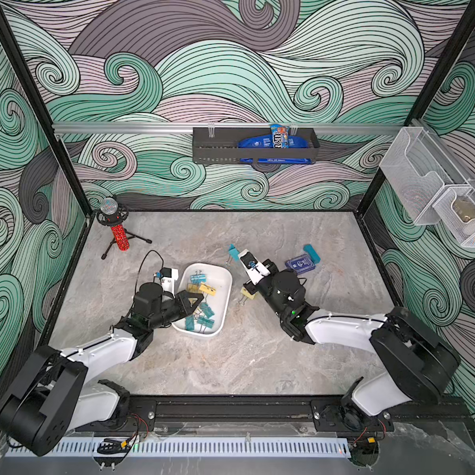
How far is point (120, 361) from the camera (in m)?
0.59
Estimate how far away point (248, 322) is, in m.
0.92
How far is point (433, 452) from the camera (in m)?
0.70
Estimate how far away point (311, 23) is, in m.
0.77
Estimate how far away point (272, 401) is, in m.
0.78
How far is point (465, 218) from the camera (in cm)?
67.3
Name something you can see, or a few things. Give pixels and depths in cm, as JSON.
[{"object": "blue snack packet", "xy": [280, 133], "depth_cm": 92.1}, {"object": "white slotted cable duct", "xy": [69, 447], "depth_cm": 71.0}, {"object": "teal small box", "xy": [314, 257], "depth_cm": 106.6}, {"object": "black base rail", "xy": [135, 413], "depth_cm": 74.3}, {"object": "red sequin microphone", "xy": [111, 214], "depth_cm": 87.6}]
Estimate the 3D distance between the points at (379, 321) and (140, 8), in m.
0.91
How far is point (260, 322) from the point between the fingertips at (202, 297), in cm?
21.7
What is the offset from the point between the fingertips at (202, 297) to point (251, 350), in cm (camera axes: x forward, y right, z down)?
1.5, 14.7, 16.2
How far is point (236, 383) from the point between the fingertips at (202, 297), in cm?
25.6
